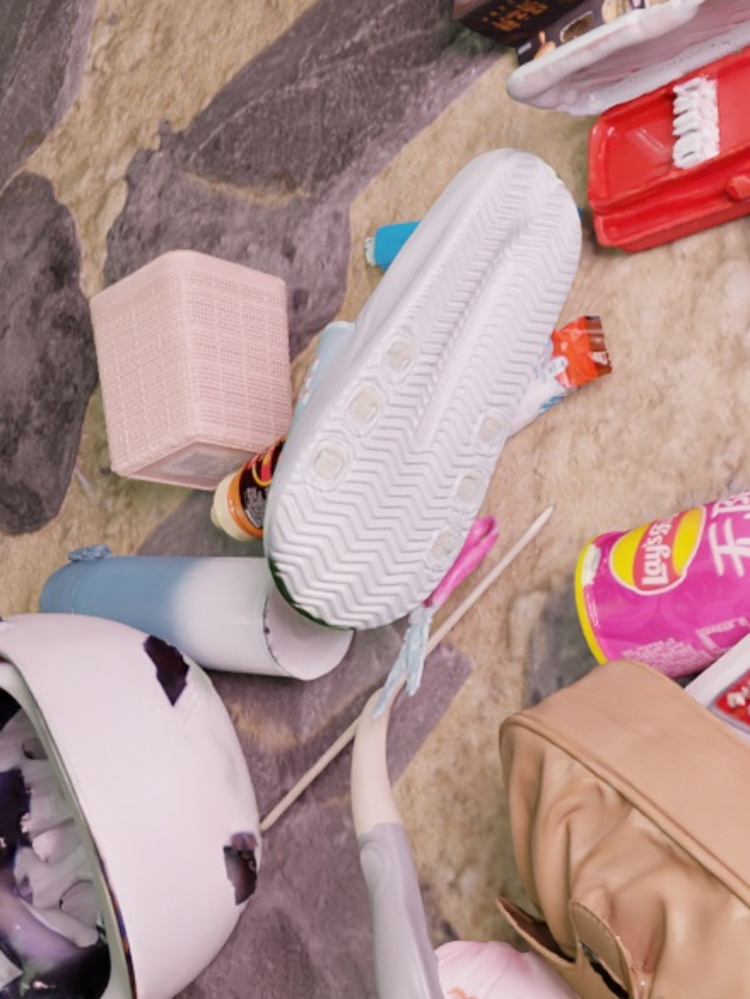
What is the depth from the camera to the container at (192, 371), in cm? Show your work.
Opposite edges: (193, 250), (195, 489)
Real size across the line of sight ≈ 13.9 cm
Size in the image = √((195 − 193)² + (489 − 250)²) = 239 px
Focal length ≈ 1570 px
Depth = focal length × real size / size in the image = 1570 × 13.9 / 239 = 91.3 cm
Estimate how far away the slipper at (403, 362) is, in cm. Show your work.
Opposite edges: (527, 152), (317, 623)
Real size across the line of sight ≈ 24.6 cm
Size in the image = √((527 − 317)² + (623 − 152)²) = 516 px
Depth = focal length × real size / size in the image = 1570 × 24.6 / 516 = 74.8 cm
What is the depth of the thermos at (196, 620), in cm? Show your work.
Opposite edges: (39, 600), (353, 634)
Real size across the line of sight ≈ 17.8 cm
Size in the image = √((353 − 39)² + (634 − 600)²) = 316 px
Depth = focal length × real size / size in the image = 1570 × 17.8 / 316 = 88.4 cm
